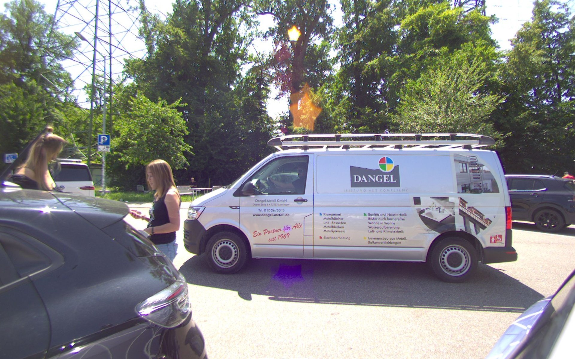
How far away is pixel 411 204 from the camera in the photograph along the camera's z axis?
4.29 meters

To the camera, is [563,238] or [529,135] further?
[529,135]

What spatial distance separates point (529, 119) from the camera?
2035 cm

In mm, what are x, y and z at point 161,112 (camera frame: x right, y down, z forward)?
(-7792, -3928, 18970)

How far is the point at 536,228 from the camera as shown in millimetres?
8840

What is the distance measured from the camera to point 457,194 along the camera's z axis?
14.1 feet

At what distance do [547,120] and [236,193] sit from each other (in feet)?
78.4

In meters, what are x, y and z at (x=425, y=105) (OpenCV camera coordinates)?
(8.57, -4.10, 17.99)

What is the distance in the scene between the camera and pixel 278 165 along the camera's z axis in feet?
20.0

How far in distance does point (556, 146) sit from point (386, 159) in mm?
22842

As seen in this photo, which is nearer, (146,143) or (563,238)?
(563,238)

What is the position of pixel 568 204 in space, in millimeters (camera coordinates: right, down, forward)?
(7782, 749, 8127)

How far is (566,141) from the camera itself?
22.2 meters

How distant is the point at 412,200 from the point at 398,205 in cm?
22

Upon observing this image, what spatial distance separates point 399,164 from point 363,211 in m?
0.87

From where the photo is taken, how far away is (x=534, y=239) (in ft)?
23.5

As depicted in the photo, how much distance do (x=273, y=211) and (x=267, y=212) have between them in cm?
11

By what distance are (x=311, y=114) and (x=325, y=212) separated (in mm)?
14582

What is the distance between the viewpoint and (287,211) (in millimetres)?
4447

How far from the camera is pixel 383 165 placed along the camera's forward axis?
14.7 ft

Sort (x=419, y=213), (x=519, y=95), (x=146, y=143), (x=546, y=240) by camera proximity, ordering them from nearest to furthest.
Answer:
(x=419, y=213), (x=546, y=240), (x=146, y=143), (x=519, y=95)

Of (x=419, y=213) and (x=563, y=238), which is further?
(x=563, y=238)

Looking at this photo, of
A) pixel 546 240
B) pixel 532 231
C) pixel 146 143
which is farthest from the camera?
pixel 146 143
